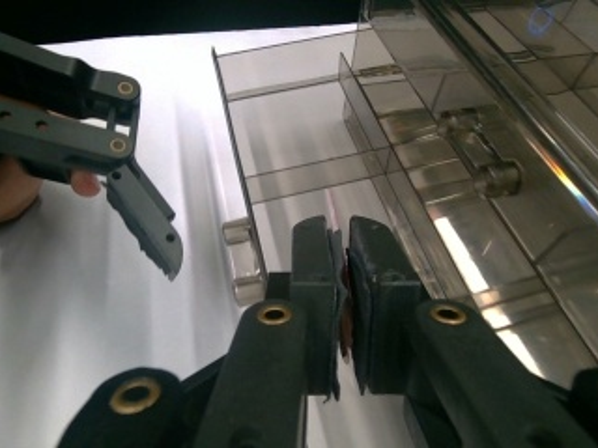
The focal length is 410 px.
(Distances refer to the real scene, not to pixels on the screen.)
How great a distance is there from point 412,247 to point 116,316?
138mm

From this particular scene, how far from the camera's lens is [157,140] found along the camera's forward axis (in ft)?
0.799

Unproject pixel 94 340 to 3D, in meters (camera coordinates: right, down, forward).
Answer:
(-0.087, 0.050, 0.173)

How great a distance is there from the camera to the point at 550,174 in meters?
0.108

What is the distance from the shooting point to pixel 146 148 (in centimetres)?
24.0

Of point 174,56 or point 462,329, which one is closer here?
point 462,329

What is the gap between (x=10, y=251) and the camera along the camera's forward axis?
196mm

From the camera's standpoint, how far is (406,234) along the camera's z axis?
0.641ft

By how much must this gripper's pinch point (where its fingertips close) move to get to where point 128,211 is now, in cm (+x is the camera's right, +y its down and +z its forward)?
(-6.8, -1.3, 2.5)

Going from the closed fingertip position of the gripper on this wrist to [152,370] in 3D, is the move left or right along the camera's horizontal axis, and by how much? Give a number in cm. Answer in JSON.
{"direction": "left", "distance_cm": 3.2}

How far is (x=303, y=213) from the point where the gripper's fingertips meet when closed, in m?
0.107

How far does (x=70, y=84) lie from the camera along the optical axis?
0.137m

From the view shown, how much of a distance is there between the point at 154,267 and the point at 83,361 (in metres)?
0.049

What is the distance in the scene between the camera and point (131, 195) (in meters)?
0.137

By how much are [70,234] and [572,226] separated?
0.211 m

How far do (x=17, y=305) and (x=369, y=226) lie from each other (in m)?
0.167

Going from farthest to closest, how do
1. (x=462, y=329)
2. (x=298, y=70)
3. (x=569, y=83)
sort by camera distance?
(x=298, y=70) > (x=569, y=83) > (x=462, y=329)

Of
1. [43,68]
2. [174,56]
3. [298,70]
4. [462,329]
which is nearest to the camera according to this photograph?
[462,329]

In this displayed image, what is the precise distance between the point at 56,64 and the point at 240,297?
0.097 metres

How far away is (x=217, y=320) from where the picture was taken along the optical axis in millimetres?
181

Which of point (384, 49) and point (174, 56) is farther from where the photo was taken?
point (174, 56)

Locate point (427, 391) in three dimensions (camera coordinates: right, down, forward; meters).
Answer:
(0.022, 0.029, 0.070)

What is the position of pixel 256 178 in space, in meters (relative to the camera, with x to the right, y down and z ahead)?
(-0.023, -0.026, 0.228)

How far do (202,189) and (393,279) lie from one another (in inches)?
6.48

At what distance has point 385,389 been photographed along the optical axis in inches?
3.23

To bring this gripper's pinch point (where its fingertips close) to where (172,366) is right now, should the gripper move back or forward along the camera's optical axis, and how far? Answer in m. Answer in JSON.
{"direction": "forward", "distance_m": 0.056}

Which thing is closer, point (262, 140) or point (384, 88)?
point (384, 88)
